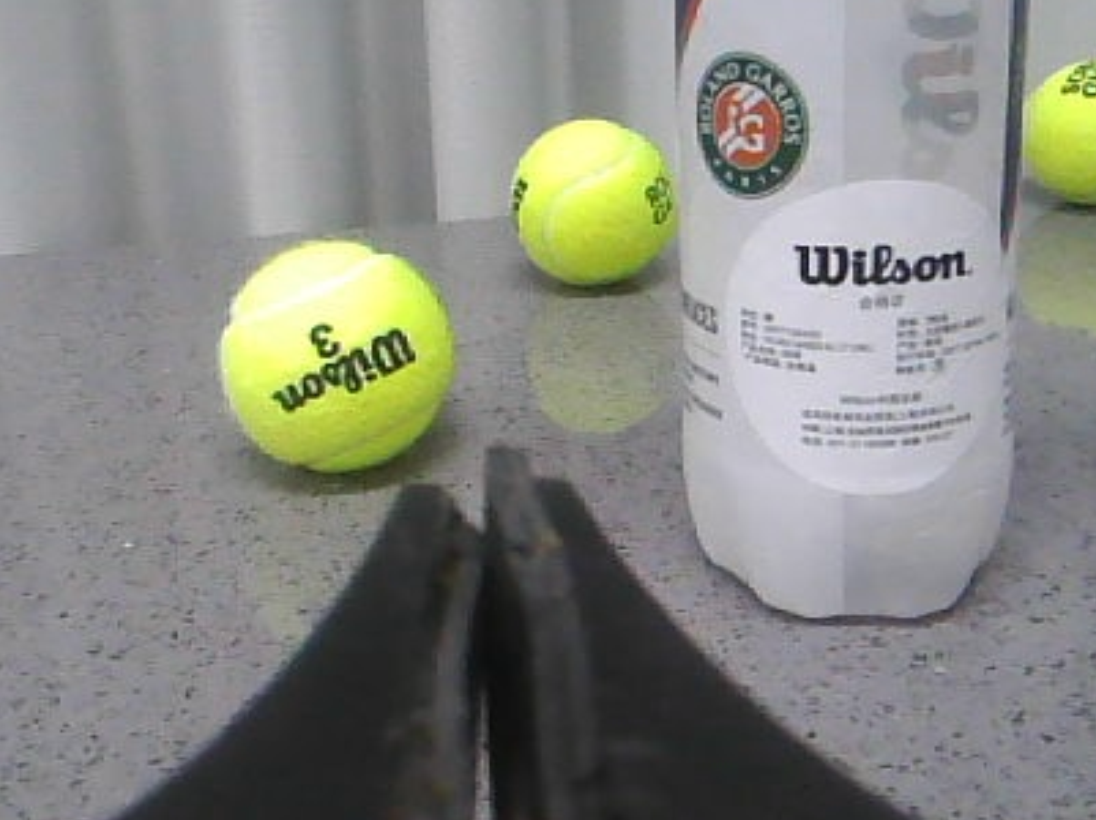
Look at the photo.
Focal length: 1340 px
**is the ball over 0.1 meters wide
Return a boolean.**
false

**Which is nearer in depth, the ball or the can? Tell me briefly.**
Between the ball and the can, the lens is nearest to the can.

